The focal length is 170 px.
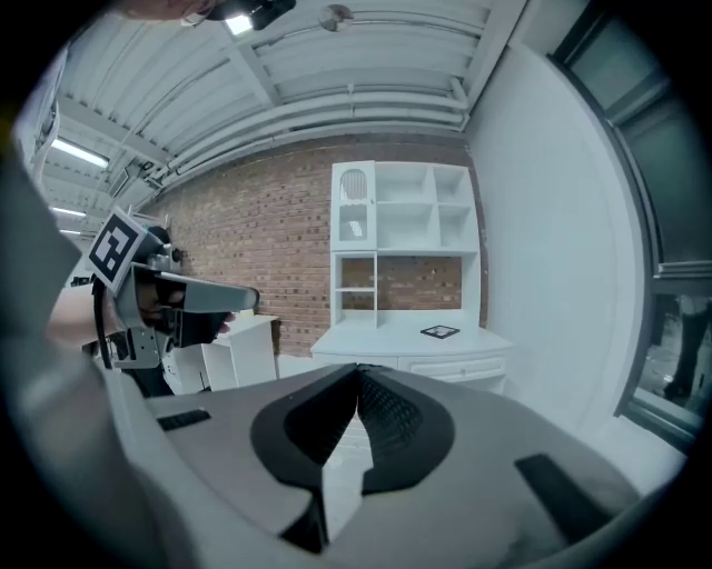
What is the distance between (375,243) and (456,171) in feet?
2.845

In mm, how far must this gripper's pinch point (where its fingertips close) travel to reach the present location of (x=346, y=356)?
667

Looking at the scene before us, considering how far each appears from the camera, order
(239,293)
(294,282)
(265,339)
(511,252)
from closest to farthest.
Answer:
1. (239,293)
2. (511,252)
3. (265,339)
4. (294,282)

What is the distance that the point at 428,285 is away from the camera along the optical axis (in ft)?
4.326

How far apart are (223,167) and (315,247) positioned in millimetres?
1808

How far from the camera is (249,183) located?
5.001 feet

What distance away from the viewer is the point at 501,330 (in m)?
1.050

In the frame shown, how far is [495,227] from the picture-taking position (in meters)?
1.117

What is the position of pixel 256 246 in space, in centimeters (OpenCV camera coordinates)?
(-97.0, -33.2, 149.5)

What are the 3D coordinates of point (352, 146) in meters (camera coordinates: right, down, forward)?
(-0.031, -1.328, 1.405)

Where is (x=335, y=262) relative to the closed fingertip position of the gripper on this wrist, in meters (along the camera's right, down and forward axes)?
(-0.123, -0.165, 0.978)

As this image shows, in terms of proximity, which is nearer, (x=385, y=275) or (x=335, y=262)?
(x=335, y=262)

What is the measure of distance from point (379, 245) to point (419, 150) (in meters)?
1.073

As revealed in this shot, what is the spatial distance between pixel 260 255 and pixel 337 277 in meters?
0.883

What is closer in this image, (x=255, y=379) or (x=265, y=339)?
(x=255, y=379)

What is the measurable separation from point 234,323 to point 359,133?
2093 mm

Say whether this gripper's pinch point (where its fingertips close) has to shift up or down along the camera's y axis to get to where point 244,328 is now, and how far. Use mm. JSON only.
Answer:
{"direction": "down", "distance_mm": 289}

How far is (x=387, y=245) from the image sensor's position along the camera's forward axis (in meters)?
1.283

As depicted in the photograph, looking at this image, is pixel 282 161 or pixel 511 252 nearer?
pixel 511 252

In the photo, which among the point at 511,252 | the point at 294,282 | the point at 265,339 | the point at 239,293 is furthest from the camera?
the point at 294,282

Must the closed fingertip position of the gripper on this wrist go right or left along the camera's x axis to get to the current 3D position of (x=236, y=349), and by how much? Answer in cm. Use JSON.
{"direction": "left", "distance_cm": 77.2}

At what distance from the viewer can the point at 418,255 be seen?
3.987 ft

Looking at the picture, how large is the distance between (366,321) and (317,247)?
75.5 centimetres

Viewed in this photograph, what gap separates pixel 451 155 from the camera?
4.240 feet

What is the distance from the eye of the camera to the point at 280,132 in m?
1.320

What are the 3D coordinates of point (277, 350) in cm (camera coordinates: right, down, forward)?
(-74.4, 67.9, 145.5)

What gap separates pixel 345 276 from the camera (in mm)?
1389
